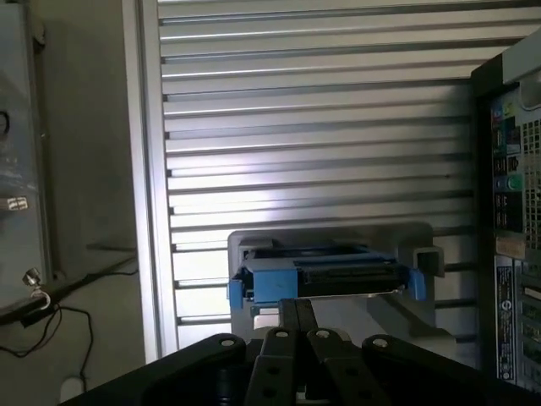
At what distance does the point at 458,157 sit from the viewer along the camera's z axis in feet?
1.150

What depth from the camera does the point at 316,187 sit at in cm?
35.2

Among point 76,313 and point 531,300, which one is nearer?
point 531,300

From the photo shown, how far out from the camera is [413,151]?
1.149 ft

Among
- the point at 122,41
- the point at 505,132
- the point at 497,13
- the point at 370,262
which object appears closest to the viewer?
the point at 370,262

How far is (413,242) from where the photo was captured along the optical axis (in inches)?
13.91

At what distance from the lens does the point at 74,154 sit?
1179mm

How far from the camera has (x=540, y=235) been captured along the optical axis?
279 mm

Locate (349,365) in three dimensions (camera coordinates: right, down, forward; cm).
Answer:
(2.1, 4.2, 8.7)

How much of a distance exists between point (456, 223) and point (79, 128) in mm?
1244

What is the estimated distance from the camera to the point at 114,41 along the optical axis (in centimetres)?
116.9

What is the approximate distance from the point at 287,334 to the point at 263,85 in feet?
0.963

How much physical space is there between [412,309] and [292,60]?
293 millimetres

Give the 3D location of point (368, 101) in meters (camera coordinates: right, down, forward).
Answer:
(0.103, -0.110, 0.349)

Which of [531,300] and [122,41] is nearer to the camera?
[531,300]

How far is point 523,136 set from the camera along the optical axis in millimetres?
291

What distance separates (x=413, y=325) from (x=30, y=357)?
1.454m

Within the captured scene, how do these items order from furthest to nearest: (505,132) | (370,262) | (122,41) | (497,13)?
(122,41) → (497,13) → (505,132) → (370,262)

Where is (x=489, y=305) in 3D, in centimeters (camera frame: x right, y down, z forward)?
(22.7, 10.2, 34.1)

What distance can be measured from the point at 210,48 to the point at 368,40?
16.7 centimetres

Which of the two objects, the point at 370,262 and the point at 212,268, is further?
the point at 212,268

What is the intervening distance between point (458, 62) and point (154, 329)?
1.409 ft

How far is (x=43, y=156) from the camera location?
111.7 centimetres
